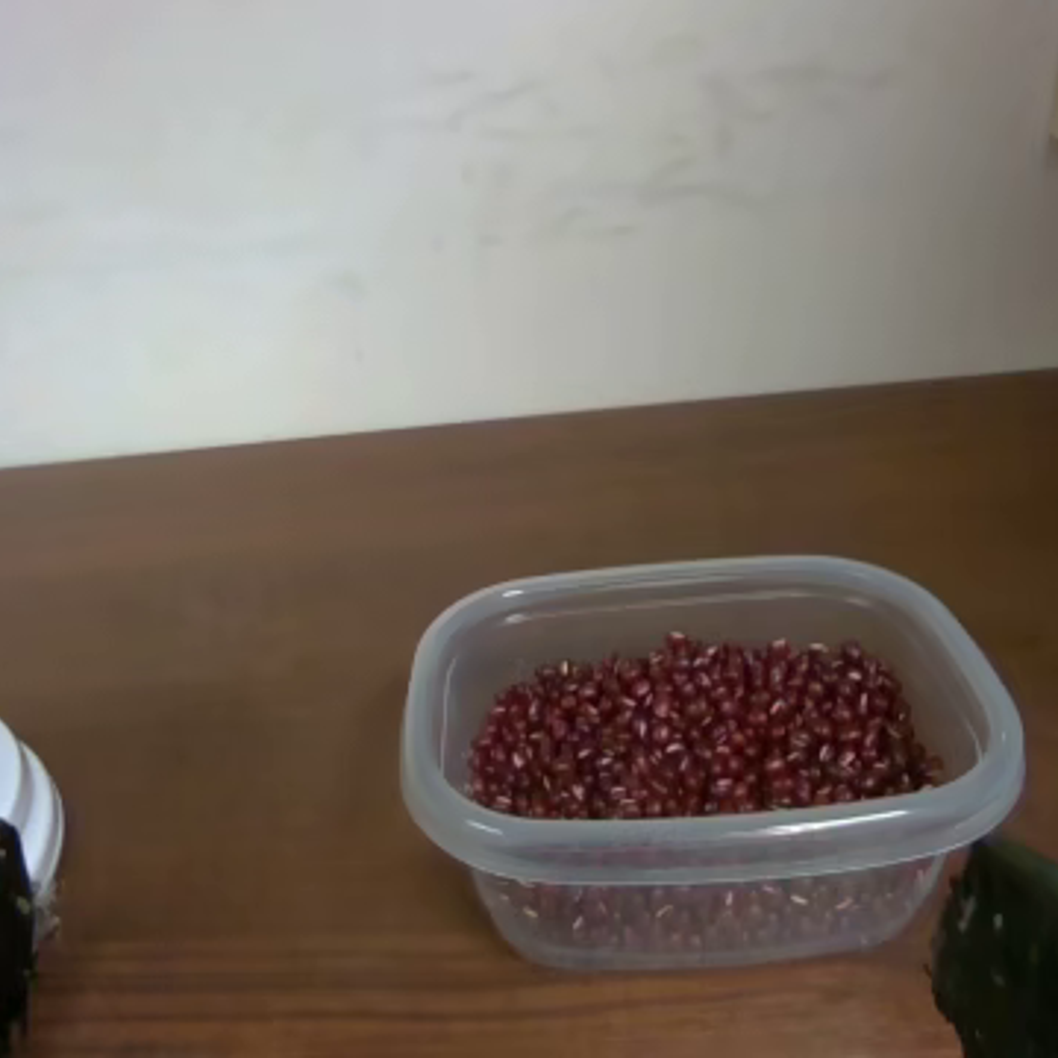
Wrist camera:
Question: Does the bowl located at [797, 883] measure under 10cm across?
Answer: Nope

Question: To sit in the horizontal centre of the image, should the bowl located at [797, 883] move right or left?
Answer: left

